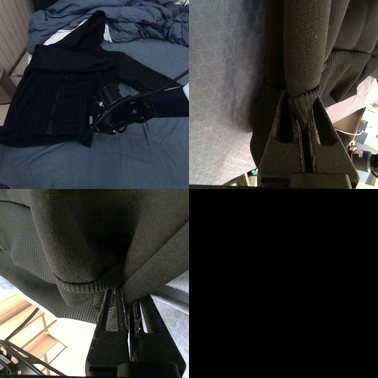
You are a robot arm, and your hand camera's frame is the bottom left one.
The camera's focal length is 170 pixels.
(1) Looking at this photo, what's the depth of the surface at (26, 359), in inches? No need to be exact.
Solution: 18 in
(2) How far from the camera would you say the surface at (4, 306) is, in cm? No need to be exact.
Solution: 151 cm
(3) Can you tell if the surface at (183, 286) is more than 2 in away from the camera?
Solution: yes
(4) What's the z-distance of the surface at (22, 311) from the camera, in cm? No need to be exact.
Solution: 168 cm
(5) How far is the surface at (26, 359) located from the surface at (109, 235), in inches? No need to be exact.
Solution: 18 in
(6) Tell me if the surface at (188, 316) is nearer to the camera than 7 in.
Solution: yes
